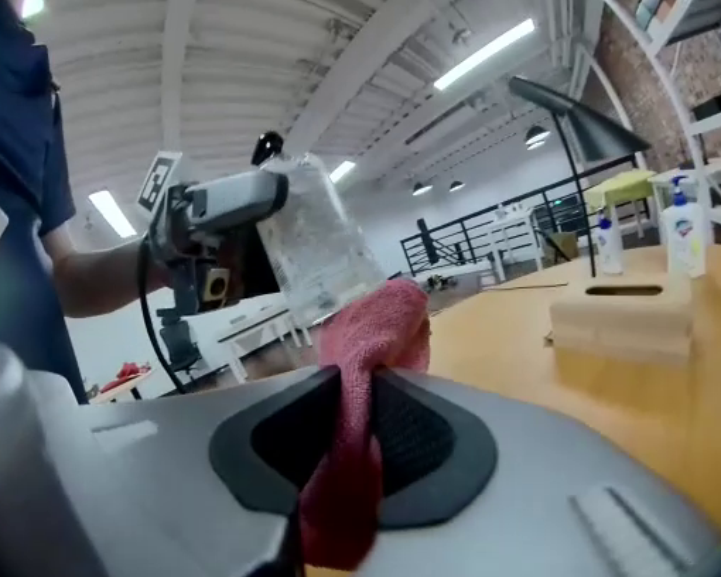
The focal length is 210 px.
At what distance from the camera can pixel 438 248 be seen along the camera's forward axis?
4105 mm

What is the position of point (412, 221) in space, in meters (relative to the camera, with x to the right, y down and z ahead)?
(1.213, -1.556, 4.737)

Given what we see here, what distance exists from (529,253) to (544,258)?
0.296 metres

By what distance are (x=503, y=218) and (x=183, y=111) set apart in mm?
3762

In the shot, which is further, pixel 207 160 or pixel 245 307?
pixel 245 307

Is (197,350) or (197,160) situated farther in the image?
(197,350)

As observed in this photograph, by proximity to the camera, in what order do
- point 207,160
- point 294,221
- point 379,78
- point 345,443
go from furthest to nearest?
1. point 207,160
2. point 379,78
3. point 294,221
4. point 345,443

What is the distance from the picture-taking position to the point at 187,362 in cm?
282.1

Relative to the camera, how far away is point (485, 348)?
1.376ft

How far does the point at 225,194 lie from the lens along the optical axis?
111 mm

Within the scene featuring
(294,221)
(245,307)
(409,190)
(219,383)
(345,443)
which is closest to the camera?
(345,443)

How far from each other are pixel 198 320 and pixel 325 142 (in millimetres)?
3639

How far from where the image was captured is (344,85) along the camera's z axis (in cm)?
158.4

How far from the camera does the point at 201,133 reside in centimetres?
165.2

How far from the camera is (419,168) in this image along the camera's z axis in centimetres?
446.7

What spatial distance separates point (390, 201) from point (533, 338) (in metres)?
4.906

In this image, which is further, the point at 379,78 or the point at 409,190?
the point at 409,190

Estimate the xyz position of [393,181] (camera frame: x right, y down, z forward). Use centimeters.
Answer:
(81.2, -256.7, 471.7)

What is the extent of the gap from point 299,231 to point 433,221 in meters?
5.237

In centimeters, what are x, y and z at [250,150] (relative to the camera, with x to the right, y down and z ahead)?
(-156.9, -191.7, 244.4)

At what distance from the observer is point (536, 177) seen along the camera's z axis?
369.2 cm

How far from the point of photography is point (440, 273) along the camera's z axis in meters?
3.751

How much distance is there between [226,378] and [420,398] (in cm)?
383.2
